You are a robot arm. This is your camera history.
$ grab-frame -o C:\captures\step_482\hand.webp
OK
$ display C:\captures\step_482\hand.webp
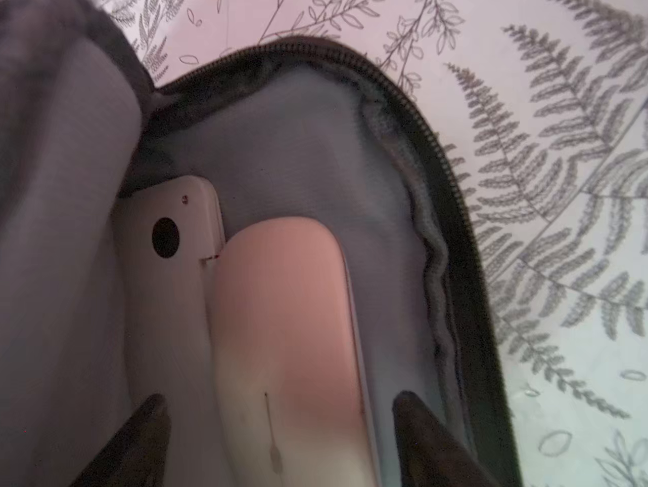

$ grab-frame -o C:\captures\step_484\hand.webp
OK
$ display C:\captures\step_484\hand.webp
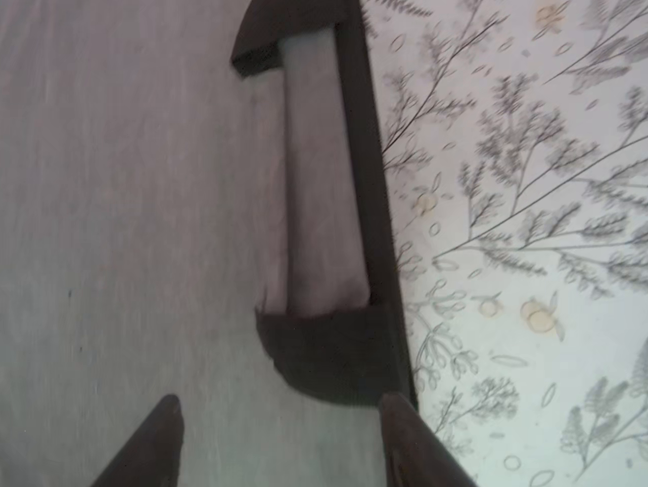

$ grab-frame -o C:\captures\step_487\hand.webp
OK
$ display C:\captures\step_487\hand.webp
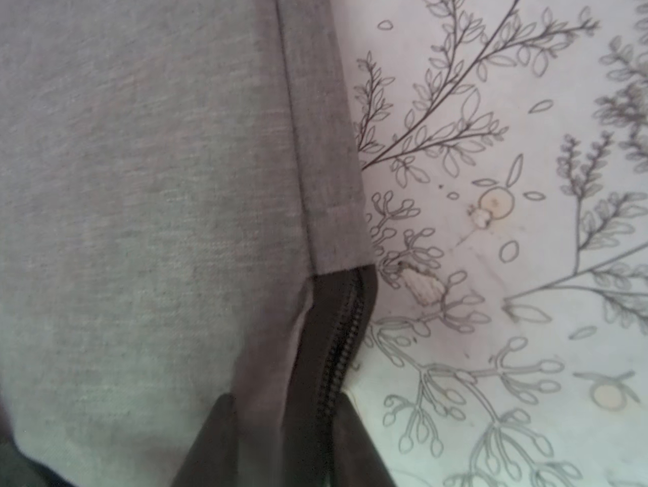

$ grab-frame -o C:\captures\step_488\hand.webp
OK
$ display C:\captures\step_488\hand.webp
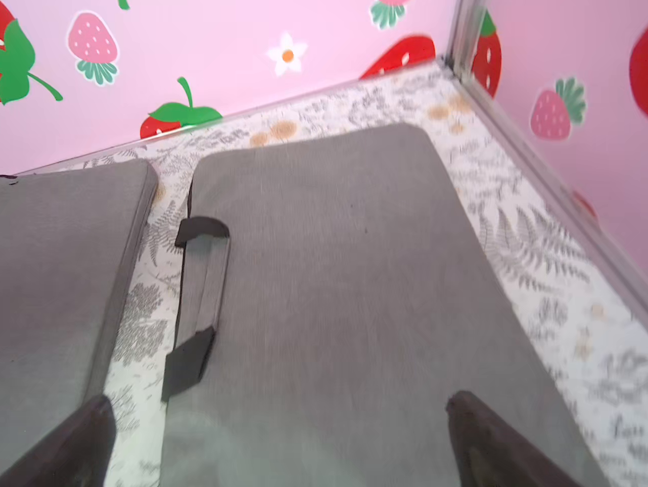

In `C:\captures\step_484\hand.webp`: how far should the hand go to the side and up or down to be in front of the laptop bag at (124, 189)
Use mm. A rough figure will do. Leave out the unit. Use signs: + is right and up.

-94, 17

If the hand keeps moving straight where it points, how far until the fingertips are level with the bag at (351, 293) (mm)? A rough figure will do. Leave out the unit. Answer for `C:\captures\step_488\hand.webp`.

200

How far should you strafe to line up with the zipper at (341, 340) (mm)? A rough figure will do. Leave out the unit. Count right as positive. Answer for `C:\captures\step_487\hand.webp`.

16

